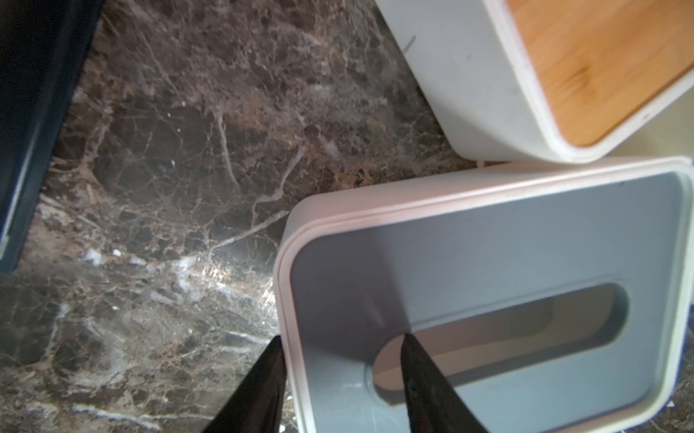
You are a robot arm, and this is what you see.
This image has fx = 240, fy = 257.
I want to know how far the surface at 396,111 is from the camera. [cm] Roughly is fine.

14 centimeters

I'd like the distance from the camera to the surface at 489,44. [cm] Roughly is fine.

8 centimeters

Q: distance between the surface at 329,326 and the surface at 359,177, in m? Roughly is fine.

0.08 meters

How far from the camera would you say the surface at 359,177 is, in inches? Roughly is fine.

5 inches

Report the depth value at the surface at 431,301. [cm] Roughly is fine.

9 centimeters

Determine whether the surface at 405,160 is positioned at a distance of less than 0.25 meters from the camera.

yes

